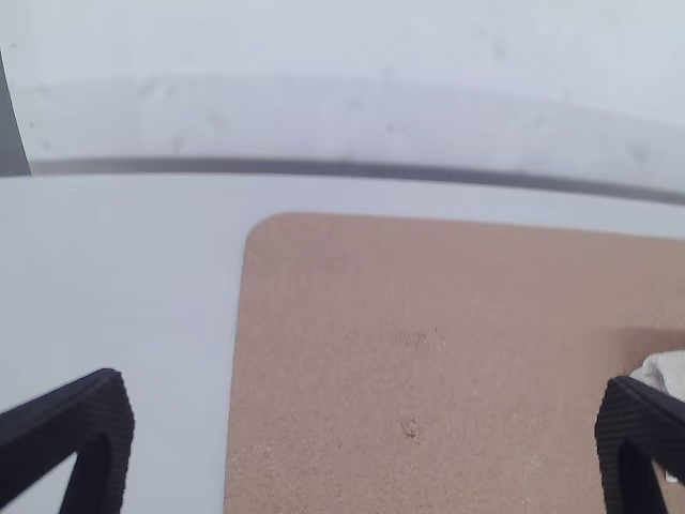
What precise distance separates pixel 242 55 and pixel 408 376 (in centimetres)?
42.9

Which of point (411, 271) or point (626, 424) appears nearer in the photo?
point (626, 424)

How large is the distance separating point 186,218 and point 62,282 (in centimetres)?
12.0

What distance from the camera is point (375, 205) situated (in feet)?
1.634

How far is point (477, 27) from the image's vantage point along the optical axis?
0.612 meters

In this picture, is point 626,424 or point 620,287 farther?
point 620,287

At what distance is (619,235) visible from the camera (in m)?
0.516

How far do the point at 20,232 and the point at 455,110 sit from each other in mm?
522

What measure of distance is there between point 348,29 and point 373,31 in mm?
28

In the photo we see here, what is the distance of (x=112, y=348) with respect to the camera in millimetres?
386

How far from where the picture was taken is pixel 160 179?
1.613 feet

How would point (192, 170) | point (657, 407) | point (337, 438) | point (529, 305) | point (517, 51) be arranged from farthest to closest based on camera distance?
point (192, 170) > point (517, 51) > point (529, 305) > point (337, 438) > point (657, 407)

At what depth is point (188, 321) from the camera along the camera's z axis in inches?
16.09

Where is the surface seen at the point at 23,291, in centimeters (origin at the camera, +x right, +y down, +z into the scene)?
(-28.1, 1.9, 40.1)

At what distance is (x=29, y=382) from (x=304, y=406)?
0.680 ft

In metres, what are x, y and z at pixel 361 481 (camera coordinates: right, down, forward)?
(-0.005, 0.134, 0.350)

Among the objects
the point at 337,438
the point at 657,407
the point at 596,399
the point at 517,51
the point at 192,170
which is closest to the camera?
the point at 657,407

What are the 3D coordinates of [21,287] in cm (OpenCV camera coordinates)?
(-28.4, 1.6, 40.3)

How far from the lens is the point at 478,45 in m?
0.631

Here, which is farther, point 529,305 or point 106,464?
point 529,305

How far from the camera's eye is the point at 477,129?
72.9 cm

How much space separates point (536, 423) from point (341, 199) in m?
0.244

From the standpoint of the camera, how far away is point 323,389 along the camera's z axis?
38.8 centimetres
